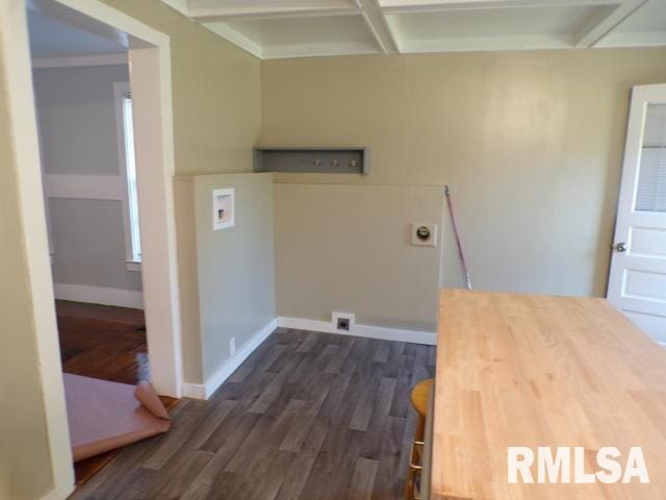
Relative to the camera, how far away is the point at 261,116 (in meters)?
3.78

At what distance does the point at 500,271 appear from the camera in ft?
11.6

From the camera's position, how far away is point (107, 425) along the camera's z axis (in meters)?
2.45

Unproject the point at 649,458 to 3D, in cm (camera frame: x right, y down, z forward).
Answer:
(63, 41, 92)

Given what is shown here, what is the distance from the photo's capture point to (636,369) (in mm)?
1299

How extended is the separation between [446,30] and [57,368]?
2.97 meters

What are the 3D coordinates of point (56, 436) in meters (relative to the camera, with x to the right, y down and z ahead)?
(-1.12, 0.76, 1.87)

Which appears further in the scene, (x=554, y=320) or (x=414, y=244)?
(x=414, y=244)

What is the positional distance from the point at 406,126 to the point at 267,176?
3.72 feet

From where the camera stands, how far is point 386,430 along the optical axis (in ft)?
8.28

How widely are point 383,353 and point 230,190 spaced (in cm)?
166

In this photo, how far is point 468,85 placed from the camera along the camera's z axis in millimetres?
3357

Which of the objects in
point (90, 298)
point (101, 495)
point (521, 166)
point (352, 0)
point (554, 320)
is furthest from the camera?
point (90, 298)

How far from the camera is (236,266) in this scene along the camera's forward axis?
3.16 metres

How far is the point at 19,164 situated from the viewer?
64.9 inches

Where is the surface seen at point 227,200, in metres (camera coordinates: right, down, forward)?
(-0.67, -0.32, 2.95)

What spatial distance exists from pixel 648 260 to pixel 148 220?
328 cm

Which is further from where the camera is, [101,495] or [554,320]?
[101,495]

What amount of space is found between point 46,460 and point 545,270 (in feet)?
10.7

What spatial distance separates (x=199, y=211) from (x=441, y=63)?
207 centimetres

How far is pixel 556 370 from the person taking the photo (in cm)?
130

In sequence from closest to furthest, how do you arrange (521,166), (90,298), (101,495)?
(101,495) < (521,166) < (90,298)

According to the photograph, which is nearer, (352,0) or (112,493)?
(112,493)
